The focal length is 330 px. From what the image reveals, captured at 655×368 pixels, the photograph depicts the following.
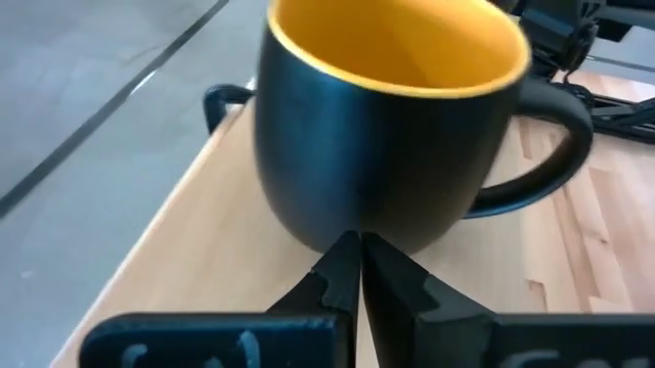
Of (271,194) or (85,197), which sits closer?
(271,194)

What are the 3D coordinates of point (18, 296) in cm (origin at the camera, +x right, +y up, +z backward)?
(-102.3, -35.9, -107.9)

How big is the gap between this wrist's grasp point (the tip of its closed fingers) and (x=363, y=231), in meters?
0.005

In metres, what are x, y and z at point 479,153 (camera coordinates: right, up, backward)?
(0.045, 0.010, -0.099)

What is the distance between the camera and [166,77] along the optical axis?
5.972 ft

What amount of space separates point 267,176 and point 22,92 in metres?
2.22

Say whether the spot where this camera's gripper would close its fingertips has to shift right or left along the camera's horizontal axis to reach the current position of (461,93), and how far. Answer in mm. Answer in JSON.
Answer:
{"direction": "right", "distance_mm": 23}

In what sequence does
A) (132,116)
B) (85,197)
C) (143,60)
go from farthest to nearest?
(143,60)
(132,116)
(85,197)

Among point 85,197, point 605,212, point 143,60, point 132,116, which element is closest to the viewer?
point 605,212

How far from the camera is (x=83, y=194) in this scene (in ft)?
4.37

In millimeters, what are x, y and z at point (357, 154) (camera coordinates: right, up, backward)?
(8, 9, -95)

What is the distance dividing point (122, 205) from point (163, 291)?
1388mm

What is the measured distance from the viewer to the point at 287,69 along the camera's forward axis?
0.313ft

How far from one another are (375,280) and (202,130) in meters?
1.67

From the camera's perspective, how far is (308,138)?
0.10m

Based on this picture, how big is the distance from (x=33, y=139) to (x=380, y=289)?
1968 mm

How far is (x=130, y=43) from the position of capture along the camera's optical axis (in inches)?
77.96

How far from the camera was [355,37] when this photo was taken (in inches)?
5.48

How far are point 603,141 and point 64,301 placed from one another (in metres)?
1.48

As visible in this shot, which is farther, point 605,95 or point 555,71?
point 605,95

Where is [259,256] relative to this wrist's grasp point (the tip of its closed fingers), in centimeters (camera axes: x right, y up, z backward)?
(-4.6, -1.5, -5.7)

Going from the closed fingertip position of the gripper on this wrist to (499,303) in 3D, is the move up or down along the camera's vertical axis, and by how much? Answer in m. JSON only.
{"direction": "down", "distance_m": 0.093}

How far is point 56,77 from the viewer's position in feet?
5.73

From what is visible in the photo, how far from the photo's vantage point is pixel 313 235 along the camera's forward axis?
0.12 meters

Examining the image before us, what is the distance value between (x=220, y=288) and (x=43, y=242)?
1.45 metres

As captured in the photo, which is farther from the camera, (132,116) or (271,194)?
(132,116)

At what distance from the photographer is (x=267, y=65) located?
0.10 metres
